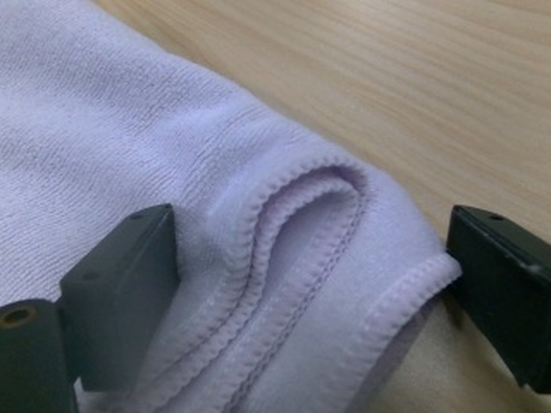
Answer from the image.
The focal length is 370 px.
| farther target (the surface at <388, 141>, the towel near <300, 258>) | surface at <388, 141> |
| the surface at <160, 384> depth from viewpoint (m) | 0.086 |
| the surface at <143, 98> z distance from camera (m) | 0.136 |
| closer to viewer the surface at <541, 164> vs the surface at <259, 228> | surface at <259, 228> |
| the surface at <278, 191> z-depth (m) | 0.090 |
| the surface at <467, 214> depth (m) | 0.084 |
